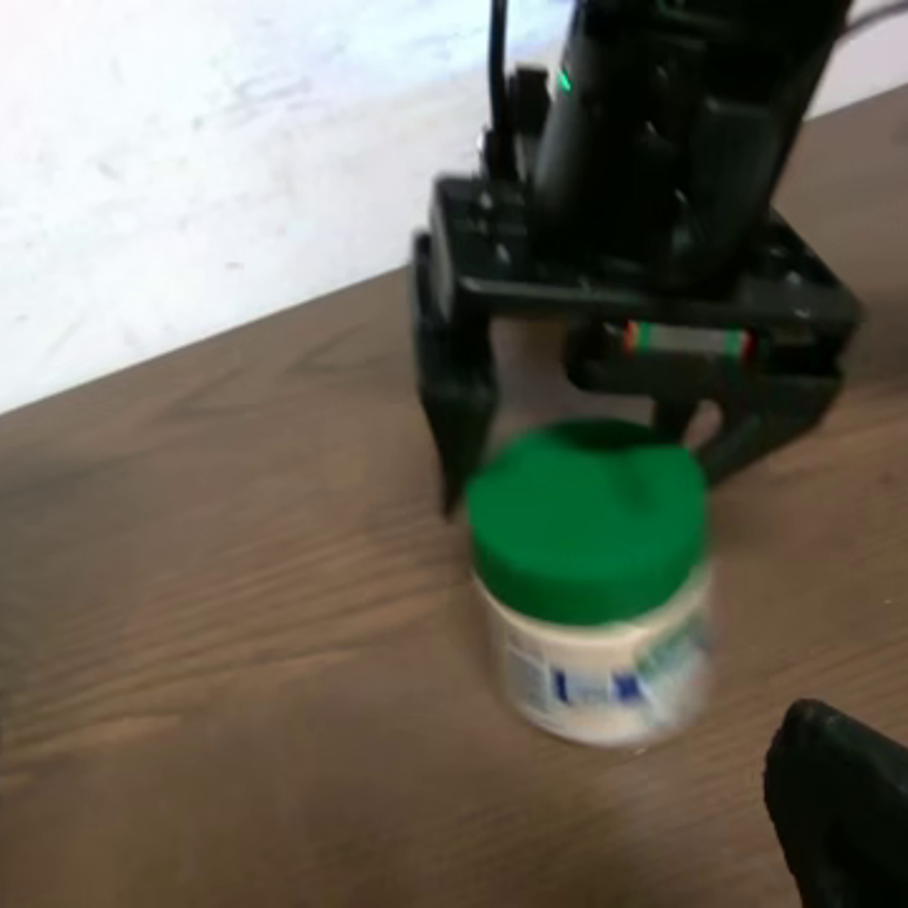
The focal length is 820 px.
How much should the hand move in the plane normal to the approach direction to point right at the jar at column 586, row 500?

6.2 cm right, then 4.2 cm down.

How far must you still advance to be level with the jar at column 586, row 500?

Around 13.3 cm.

